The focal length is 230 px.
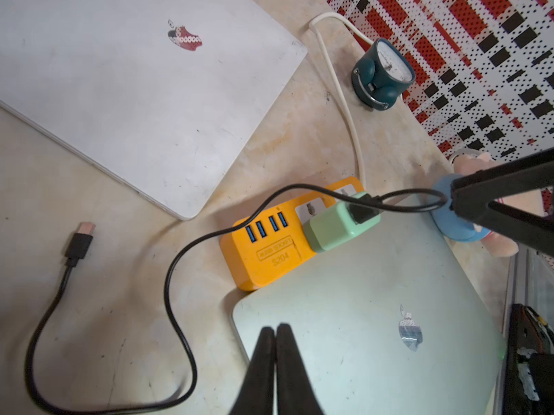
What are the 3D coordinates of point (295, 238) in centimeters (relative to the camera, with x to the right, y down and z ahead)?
(1.5, 2.3, 19.0)

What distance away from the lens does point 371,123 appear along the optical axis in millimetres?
374

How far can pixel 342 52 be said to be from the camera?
0.417 m

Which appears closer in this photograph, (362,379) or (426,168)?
(362,379)

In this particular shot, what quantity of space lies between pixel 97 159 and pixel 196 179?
0.067 metres

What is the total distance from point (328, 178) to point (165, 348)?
21.9 cm

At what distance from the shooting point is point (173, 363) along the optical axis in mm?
148

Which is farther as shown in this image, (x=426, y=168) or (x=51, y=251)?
(x=426, y=168)

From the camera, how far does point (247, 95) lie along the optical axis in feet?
0.808

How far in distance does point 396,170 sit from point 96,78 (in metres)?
0.373

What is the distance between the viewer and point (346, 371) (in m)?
0.186

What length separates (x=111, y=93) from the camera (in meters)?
0.180

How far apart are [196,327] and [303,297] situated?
0.276ft

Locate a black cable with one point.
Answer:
(171,272)

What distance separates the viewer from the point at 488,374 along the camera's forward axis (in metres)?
0.262

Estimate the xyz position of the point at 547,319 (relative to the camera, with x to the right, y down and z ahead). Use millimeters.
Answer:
(428, 166, 378)

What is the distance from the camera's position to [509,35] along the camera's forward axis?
38.6cm

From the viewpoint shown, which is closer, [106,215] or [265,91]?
[106,215]
